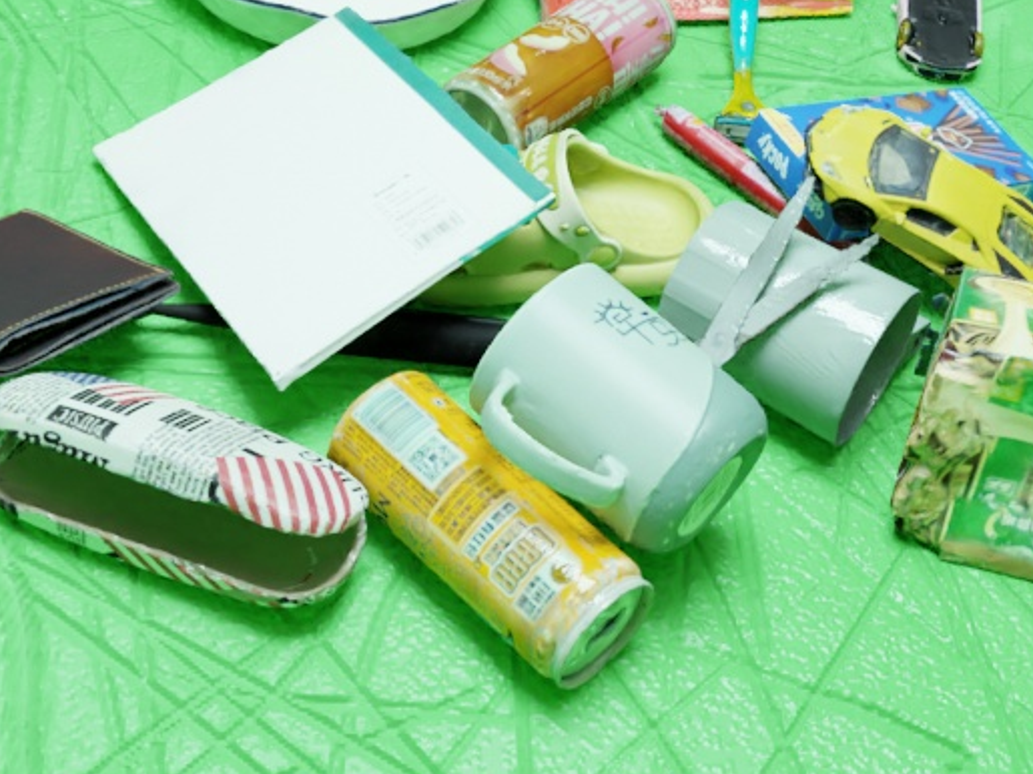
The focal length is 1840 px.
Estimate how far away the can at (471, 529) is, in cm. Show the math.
Endpoints: (357, 397), (622, 647)
True span ≈ 15.2 cm
Span in the image = √((622 − 357)² + (647 − 397)²) = 364 px
Distance from the camera = focal length × true span ÷ span in the image = 1840 × 15.2 ÷ 364 = 76.8 cm
